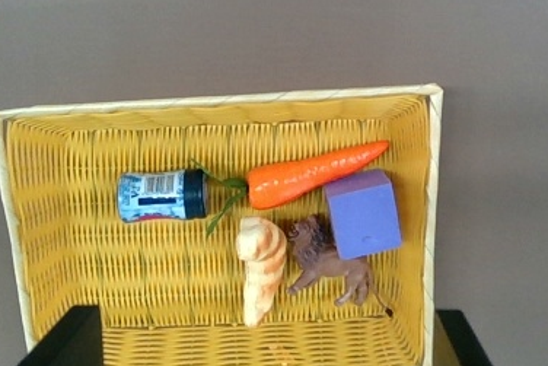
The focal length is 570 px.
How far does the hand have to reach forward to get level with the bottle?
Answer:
34.8 cm
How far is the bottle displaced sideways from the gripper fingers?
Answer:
12.0 cm to the left
